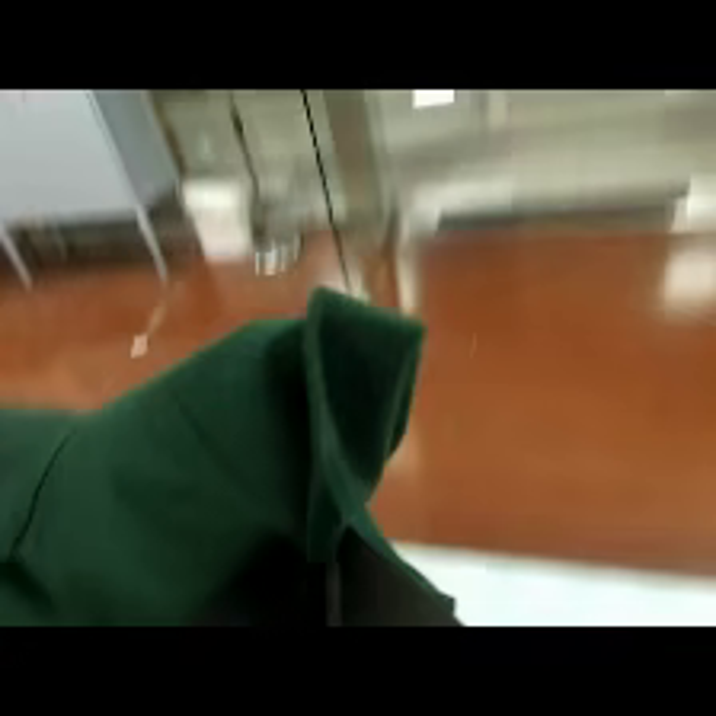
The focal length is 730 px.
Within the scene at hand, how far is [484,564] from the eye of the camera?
2.719ft

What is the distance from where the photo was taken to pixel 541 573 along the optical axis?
2.642 ft
